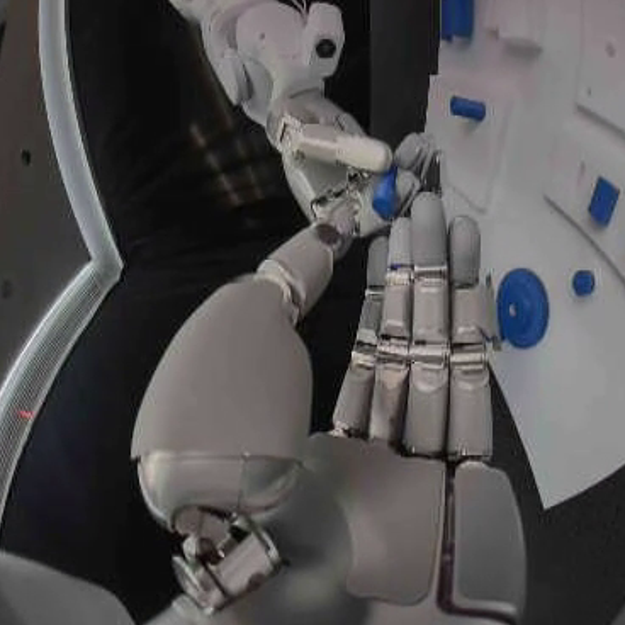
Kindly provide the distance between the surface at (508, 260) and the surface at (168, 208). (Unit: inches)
Approximately 67.1 in.

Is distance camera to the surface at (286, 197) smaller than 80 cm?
No

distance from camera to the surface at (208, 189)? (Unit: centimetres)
I'd estimate 124.6 cm.

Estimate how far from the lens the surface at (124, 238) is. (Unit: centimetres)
Close to 142.1 cm.

